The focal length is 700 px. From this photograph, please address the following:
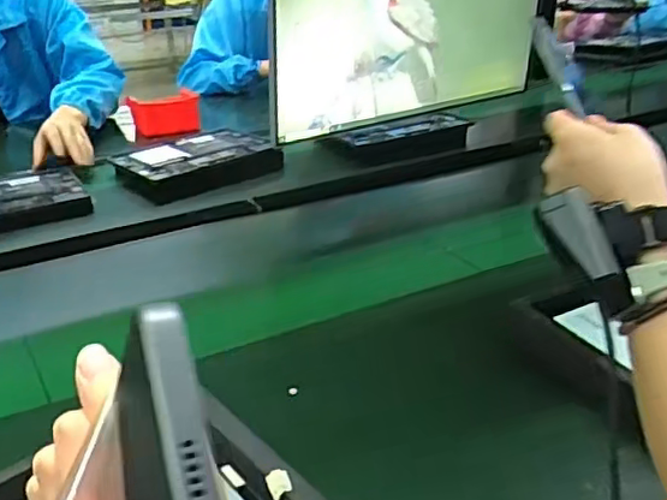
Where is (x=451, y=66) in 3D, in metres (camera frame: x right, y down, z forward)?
(0.225, -0.352, 1.378)

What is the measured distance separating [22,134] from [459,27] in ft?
3.22

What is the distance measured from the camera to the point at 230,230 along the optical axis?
1.01m

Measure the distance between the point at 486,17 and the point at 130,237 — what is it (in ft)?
2.54

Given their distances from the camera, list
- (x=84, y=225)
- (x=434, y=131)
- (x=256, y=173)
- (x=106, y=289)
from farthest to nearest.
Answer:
1. (x=434, y=131)
2. (x=256, y=173)
3. (x=84, y=225)
4. (x=106, y=289)

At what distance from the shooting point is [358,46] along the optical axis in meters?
1.08

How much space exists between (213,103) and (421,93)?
2.433 feet

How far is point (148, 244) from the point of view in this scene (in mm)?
988

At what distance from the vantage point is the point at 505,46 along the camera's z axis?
134.7 cm

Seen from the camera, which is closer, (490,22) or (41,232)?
(41,232)

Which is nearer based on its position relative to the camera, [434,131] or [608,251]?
[608,251]

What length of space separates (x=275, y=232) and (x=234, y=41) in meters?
1.06

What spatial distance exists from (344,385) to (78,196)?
0.60m

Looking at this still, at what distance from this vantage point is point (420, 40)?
1139 millimetres

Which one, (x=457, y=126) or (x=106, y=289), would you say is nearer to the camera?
(x=106, y=289)

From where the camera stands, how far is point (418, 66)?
115.9 centimetres

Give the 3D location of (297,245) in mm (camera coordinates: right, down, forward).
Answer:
(-52, -6, 1003)

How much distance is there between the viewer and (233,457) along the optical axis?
515mm

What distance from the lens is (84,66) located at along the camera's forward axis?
1.53m

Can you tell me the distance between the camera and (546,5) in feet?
5.94

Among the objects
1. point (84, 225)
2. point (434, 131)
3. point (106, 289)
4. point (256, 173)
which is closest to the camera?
point (106, 289)

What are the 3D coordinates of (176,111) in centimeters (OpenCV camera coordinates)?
(-32.9, -28.9, 145.1)

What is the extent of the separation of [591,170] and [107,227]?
0.74 metres
